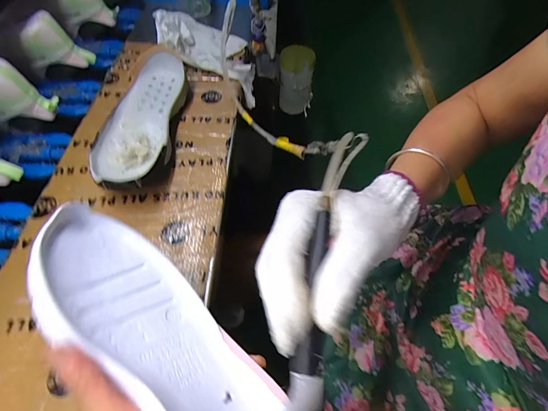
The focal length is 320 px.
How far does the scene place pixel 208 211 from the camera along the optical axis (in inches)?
16.01

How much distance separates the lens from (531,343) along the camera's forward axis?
0.197 metres

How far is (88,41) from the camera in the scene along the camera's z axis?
2.143 ft

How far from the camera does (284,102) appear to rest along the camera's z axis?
0.693 metres

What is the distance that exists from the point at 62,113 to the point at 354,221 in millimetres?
555

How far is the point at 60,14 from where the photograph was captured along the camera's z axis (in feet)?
2.004

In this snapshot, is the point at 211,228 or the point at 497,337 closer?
the point at 497,337

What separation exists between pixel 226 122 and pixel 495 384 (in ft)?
1.453

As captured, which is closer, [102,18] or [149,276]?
[149,276]

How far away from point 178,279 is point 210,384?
88 millimetres

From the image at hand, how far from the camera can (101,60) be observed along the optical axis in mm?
617

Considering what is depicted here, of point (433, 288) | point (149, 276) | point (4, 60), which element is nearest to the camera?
point (149, 276)

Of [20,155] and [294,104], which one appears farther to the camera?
[294,104]

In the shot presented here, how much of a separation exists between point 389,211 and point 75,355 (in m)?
0.217

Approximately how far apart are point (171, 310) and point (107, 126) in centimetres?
30.4

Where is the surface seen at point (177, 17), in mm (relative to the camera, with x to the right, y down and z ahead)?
(-175, -340, 581)

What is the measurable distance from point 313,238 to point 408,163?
0.152m

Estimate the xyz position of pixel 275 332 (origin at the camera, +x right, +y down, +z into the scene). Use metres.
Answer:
(0.001, 0.076, 0.192)

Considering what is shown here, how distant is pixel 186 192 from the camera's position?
42.0cm

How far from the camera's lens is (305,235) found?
0.209 metres

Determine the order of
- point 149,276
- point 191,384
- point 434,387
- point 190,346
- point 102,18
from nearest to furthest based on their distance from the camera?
1. point 191,384
2. point 190,346
3. point 149,276
4. point 434,387
5. point 102,18

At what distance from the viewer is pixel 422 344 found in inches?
13.53

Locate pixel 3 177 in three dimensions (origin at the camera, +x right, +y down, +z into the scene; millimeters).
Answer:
(-349, -36, 414)
